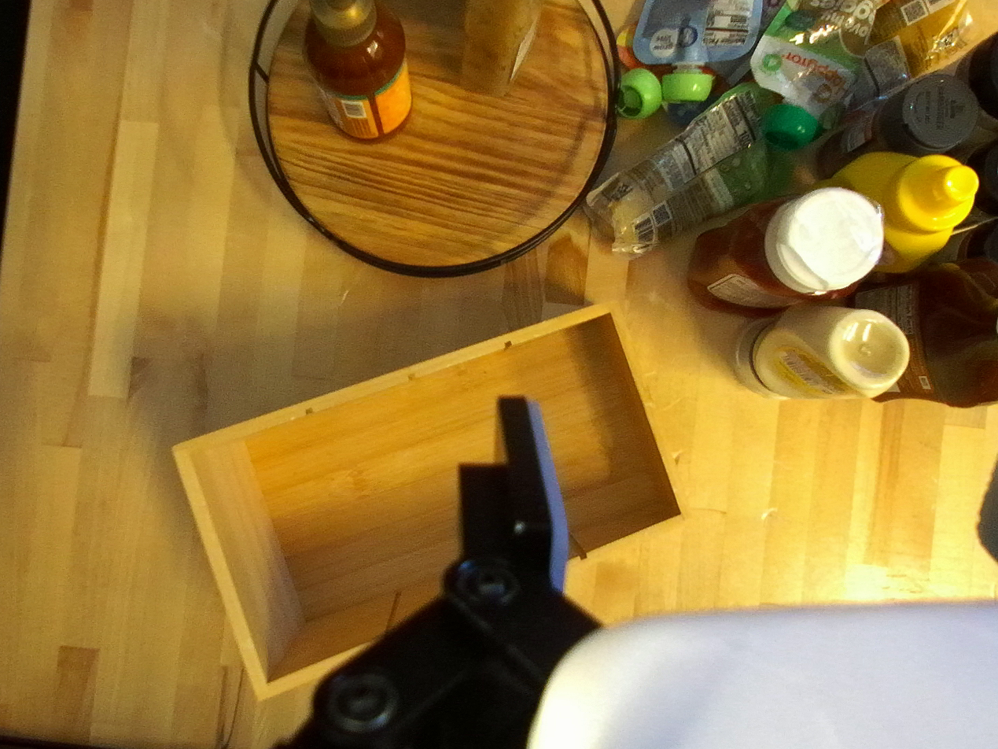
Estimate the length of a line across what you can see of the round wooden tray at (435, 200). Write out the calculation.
True size ≈ 24.1 cm
Opposite edges: (251, 103), (611, 103)
Size in the image = 611 - 251 = 360 px
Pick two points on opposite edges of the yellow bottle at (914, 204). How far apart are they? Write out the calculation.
True size ≈ 6.3 cm
Opposite edges: (879, 152), (943, 246)
Size in the image = √((943 - 879)² + (246 - 152)²) = 114 px
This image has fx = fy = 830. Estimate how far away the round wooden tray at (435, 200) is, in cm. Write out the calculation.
Depth = focal length × true size / size in the image = 830 × 24.1 / 360 = 55.6 cm
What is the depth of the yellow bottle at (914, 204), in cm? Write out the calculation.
Depth = focal length × true size / size in the image = 830 × 6.3 / 114 = 45.9 cm
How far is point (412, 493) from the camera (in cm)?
56.3
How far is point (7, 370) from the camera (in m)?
0.580
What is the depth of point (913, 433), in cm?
56.6
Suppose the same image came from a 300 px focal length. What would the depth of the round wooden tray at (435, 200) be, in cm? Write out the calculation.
Depth = focal length × true size / size in the image = 300 × 24.1 / 360 = 20.1 cm
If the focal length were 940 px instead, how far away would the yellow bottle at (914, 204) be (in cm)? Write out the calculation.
Depth = focal length × true size / size in the image = 940 × 6.3 / 114 = 51.9 cm
